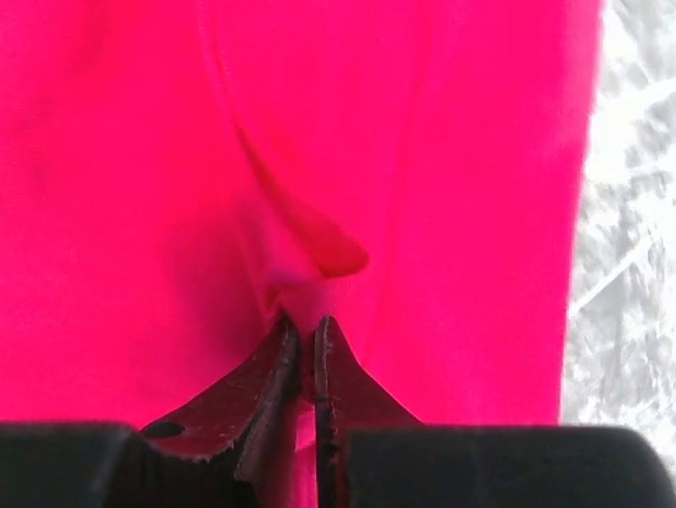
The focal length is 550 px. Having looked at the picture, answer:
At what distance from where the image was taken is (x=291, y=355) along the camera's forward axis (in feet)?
0.381

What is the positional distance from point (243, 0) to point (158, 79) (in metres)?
0.026

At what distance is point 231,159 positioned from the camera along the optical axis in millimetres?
131

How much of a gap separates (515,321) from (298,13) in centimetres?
10.9

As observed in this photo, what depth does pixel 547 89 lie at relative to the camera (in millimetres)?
150

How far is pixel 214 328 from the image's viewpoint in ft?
0.467

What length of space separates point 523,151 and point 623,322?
87 mm

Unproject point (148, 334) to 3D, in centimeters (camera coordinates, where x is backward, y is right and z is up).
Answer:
(-13.7, -4.8, -2.0)

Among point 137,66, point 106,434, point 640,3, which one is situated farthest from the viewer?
point 640,3

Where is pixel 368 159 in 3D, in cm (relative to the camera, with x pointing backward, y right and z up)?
(-14.0, 0.8, 2.4)

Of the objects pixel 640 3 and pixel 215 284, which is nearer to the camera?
pixel 215 284

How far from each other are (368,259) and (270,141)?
4.1cm

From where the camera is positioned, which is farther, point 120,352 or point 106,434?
point 120,352

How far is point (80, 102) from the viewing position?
0.118 m

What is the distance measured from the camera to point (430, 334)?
0.533 ft

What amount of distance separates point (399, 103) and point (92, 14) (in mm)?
72

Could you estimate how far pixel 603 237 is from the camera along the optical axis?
0.601 feet

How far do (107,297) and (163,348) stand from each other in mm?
19

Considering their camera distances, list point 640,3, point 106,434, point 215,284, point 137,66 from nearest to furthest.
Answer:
point 106,434 → point 137,66 → point 215,284 → point 640,3

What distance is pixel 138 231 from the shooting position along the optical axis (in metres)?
0.129

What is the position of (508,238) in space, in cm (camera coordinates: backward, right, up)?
(-16.2, 4.9, 0.4)

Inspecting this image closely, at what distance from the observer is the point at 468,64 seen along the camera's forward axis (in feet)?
0.465
